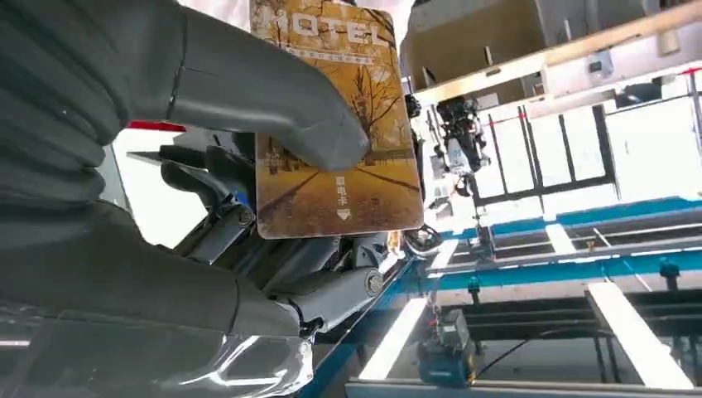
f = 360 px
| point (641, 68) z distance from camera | 232 cm |
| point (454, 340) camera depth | 202 cm |
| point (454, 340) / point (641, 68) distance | 214 cm |
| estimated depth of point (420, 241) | 216 cm |
